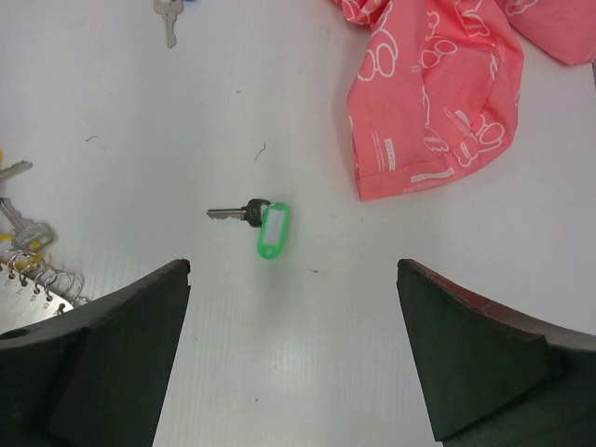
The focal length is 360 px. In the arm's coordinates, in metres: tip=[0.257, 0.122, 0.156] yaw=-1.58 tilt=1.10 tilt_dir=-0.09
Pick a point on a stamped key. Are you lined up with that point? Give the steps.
Stamped key: at (251, 213)
Going straight down, the gripper lands at: (263, 281)
Offset right in the image ≈ -0.011 m
Offset up in the image ≈ 0.055 m
Image right, in the arm's axes = (cos(yaw), sin(yaw)) = (cos(-1.58), sin(-1.58)) = (-0.009, -1.000)
Image up, in the arm's axes = (-sin(yaw), cos(yaw)) = (1.000, -0.009)
Move = offset right × image right + offset up × image up = -0.011 × (-0.009, -1.000) + 0.055 × (1.000, -0.009) = (0.055, 0.011) m
New position = tip + move = (0.257, 0.122) + (0.055, 0.011) = (0.312, 0.133) m
Length of the move = √(0.055² + 0.011²) = 0.056 m
Lined up (within 0.02 m)? 0.056 ≥ 0.02, so no
